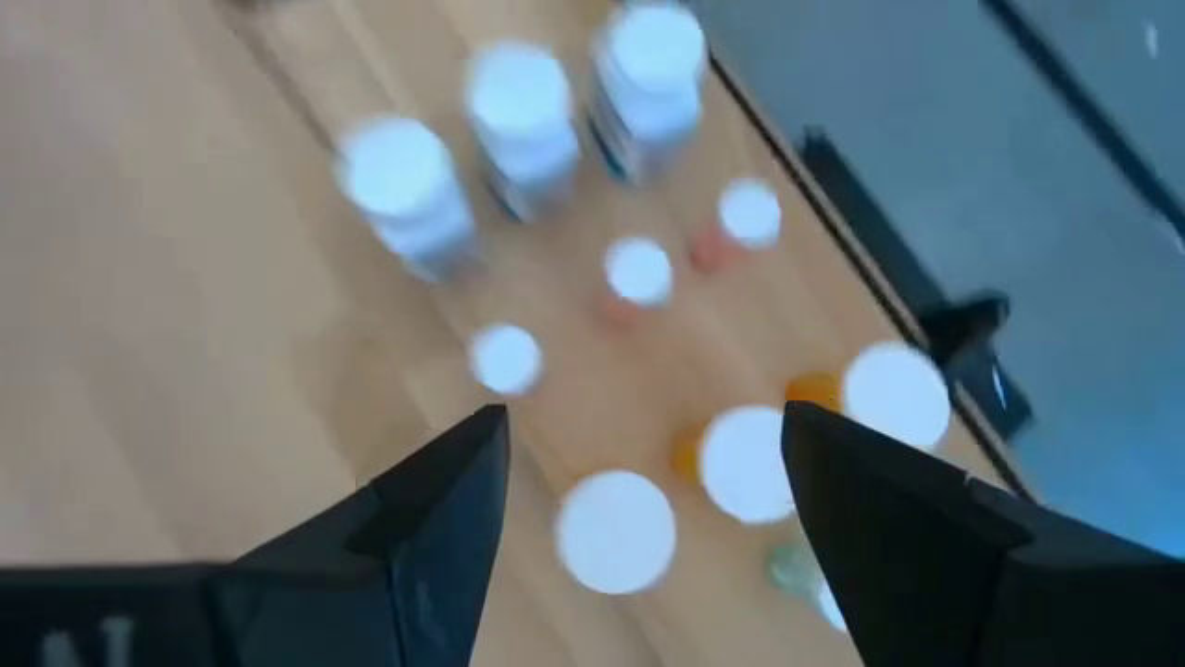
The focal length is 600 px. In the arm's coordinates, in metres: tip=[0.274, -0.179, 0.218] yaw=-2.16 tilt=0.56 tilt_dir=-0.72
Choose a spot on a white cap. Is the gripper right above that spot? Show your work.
White cap: at (615, 521)
Going straight down, the gripper lands at: (579, 441)
Gap right in the image ≈ 0.009 m
Gap up in the image ≈ -0.029 m
Image right, in the arm's axes = (cos(yaw), sin(yaw)) = (cos(-2.16), sin(-2.16)) = (-0.556, -0.831)
Image up, in the arm's axes = (-sin(yaw), cos(yaw)) = (0.831, -0.556)
Move = gap right × image right + gap up × image up = 0.009 × (-0.556, -0.831) + (-0.029) × (0.831, -0.556) = (-0.029, 0.009) m
Goal = tip + move = (0.274, -0.179) + (-0.029, 0.009) = (0.245, -0.170) m
Length of the move = √((-0.029)² + 0.009²) = 0.030 m
Lined up (within 0.02 m)? 0.030 ≥ 0.02, so no
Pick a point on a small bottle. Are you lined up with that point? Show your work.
Small bottle: at (397, 175)
Going straight down, the gripper lands at: (579, 441)
Gap right in the image ≈ -0.075 m
Gap up in the image ≈ 0.096 m
Image right, in the arm's axes = (cos(yaw), sin(yaw)) = (cos(-2.16), sin(-2.16)) = (-0.556, -0.831)
Image up, in the arm's axes = (-sin(yaw), cos(yaw)) = (0.831, -0.556)
Move = gap right × image right + gap up × image up = -0.075 × (-0.556, -0.831) + 0.096 × (0.831, -0.556) = (0.121, 0.009) m
Goal = tip + move = (0.274, -0.179) + (0.121, 0.009) = (0.395, -0.170) m
Length of the move = √(0.121² + 0.009²) = 0.121 m
Lined up (within 0.02 m)? 0.121 ≥ 0.02, so no
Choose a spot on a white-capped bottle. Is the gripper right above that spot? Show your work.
White-capped bottle: at (521, 91)
Going straight down, the gripper lands at: (579, 441)
Gap right in the image ≈ -0.030 m
Gap up in the image ≈ 0.131 m
Image right, in the arm's axes = (cos(yaw), sin(yaw)) = (cos(-2.16), sin(-2.16)) = (-0.556, -0.831)
Image up, in the arm's axes = (-sin(yaw), cos(yaw)) = (0.831, -0.556)
Move = gap right × image right + gap up × image up = -0.030 × (-0.556, -0.831) + 0.131 × (0.831, -0.556) = (0.126, -0.048) m
Goal = tip + move = (0.274, -0.179) + (0.126, -0.048) = (0.400, -0.227) m
Length of the move = √(0.126² + (-0.048)²) = 0.135 m
Lined up (within 0.02 m)? 0.135 ≥ 0.02, so no
